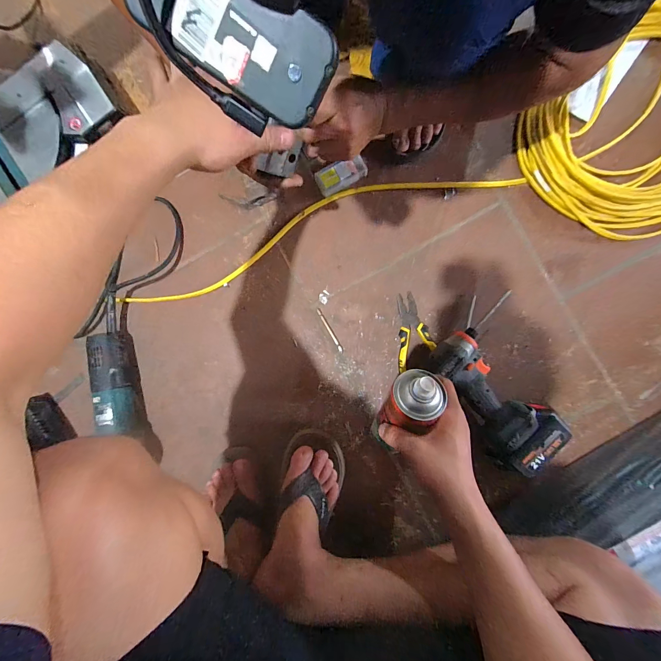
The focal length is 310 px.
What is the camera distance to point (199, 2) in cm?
15.0

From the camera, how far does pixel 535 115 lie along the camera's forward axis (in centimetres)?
54.8

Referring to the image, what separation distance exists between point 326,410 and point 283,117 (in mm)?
500

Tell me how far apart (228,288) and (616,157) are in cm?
74.8

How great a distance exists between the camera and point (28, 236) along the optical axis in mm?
204

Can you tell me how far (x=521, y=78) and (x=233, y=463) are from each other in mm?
713

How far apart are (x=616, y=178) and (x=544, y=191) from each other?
0.457 ft

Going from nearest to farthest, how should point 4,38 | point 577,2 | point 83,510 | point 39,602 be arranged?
1. point 39,602
2. point 83,510
3. point 577,2
4. point 4,38

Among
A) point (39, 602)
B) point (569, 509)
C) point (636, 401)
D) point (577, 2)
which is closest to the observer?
point (39, 602)

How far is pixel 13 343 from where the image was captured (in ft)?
0.647

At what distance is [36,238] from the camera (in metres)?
0.208

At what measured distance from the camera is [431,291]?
592mm

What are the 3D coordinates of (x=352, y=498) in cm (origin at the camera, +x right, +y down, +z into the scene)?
(4.1, 31.7, 58.6)

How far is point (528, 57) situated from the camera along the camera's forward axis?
1.136 feet

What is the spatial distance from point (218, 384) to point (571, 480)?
62.9 centimetres

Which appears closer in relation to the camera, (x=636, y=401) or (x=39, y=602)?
(x=39, y=602)

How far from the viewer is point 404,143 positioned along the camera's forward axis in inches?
22.43

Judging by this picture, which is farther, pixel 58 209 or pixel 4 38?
pixel 4 38

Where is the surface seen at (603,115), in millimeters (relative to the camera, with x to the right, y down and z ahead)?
(503, -397, 572)

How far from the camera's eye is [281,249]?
61.0cm

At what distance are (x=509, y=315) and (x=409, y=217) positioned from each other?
25.6cm

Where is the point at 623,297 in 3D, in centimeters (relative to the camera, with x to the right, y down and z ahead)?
(52.4, -5.9, 55.5)

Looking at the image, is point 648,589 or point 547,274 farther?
point 547,274
